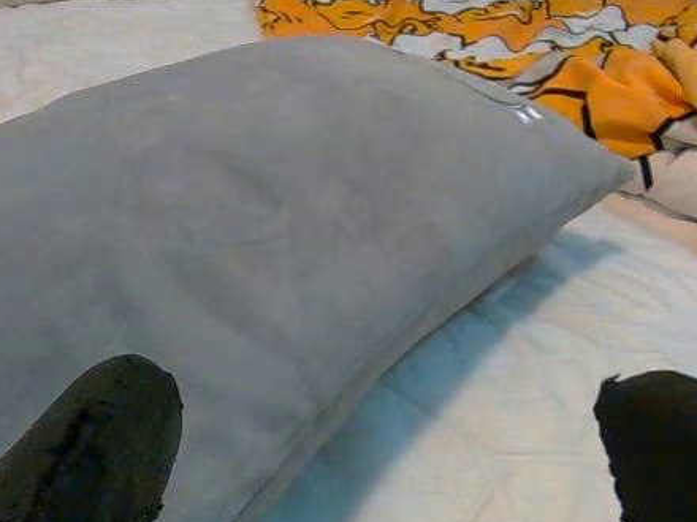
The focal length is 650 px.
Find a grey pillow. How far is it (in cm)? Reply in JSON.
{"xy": [255, 217], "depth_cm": 22.6}
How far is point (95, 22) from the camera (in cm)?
85.6
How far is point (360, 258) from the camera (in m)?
0.246
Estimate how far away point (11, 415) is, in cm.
17.5
